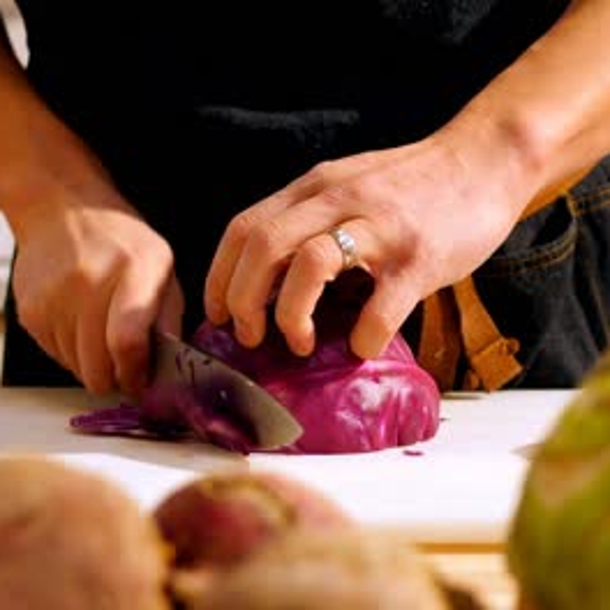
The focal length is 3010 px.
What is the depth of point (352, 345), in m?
1.658
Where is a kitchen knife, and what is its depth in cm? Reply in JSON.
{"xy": [225, 391], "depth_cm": 160.3}
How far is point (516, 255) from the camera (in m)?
1.860
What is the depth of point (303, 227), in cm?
164.5
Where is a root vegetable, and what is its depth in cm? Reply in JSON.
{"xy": [239, 516], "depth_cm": 103.7}
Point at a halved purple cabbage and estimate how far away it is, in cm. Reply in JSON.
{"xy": [299, 387], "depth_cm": 165.6}
